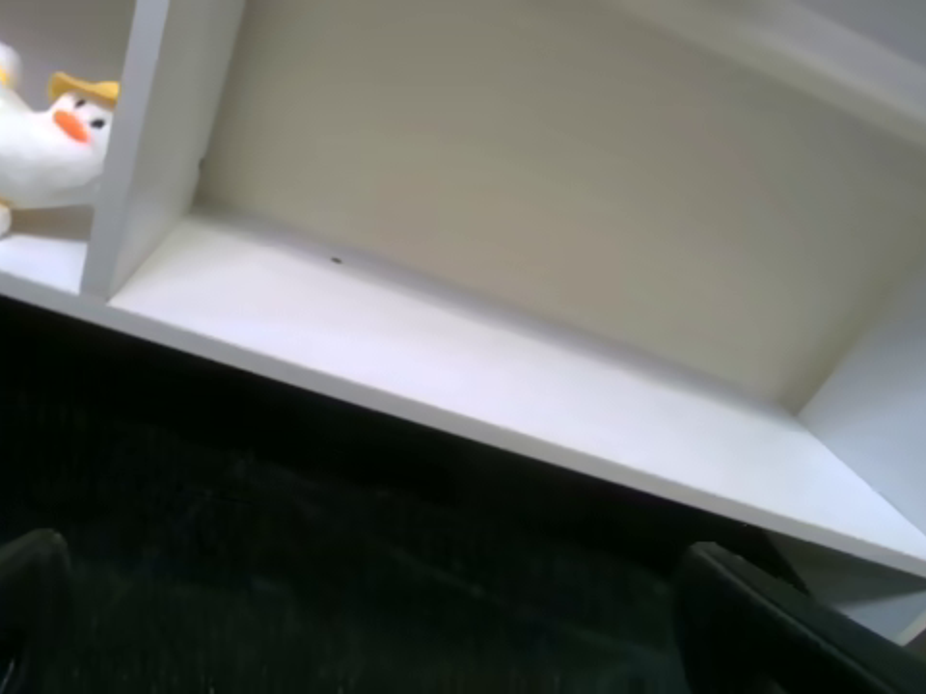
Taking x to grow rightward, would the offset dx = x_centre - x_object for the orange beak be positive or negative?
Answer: positive
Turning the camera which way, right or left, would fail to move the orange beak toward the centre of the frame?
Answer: right
